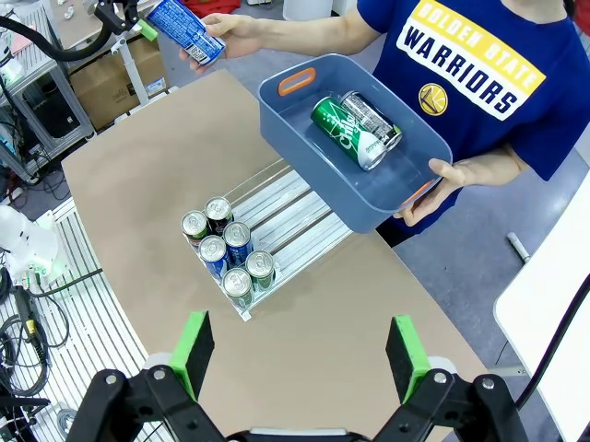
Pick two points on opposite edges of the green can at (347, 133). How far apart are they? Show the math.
Physical size ≈ 4.7 cm
Edge pixels: (337, 144), (358, 122)
Size in the image = sqrt((358 - 337)^2 + (144 - 122)^2) = 30 px
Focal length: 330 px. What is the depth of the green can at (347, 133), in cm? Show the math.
Depth = focal length * physical size / size in the image = 330 * 4.7 / 30 = 51.7 cm
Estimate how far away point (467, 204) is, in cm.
190.2
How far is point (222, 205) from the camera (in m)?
0.65
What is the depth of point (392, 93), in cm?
48.9
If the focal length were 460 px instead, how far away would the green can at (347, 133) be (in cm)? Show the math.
Depth = focal length * physical size / size in the image = 460 * 4.7 / 30 = 72.1 cm
